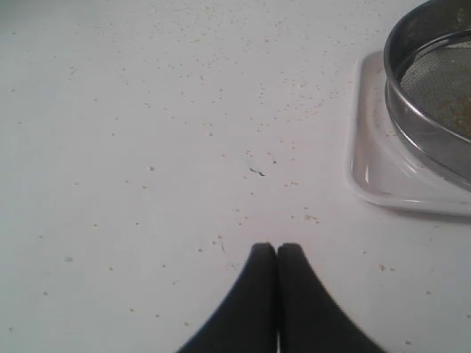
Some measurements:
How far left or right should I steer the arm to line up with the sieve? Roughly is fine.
right 18 cm
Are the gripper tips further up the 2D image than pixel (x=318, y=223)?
no
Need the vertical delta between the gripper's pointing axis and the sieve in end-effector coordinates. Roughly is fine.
up 3 cm
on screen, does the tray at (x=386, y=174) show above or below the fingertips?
above
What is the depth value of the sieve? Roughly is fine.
40 cm
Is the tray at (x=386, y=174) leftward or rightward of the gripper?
right
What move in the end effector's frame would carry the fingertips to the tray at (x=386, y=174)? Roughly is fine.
right 8 cm, down 5 cm and forward 19 cm
